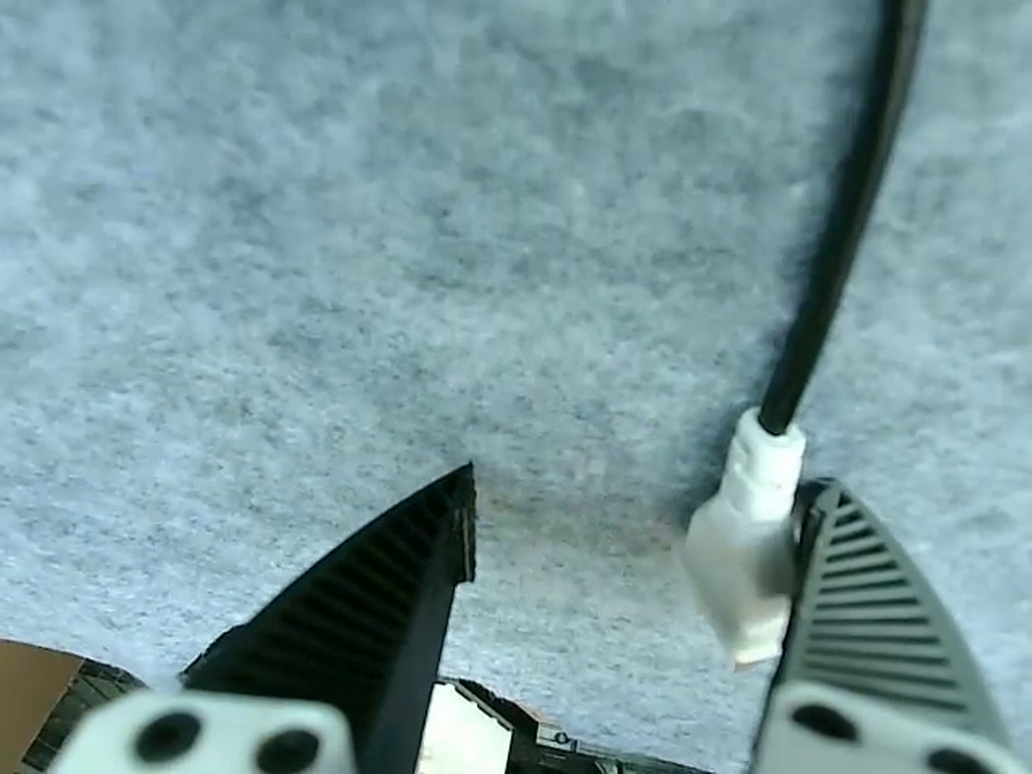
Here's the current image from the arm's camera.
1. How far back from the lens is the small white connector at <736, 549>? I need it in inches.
Roughly 4.5 inches from the viewpoint.
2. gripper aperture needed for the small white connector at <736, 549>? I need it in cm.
Just about 1.7 centimetres.
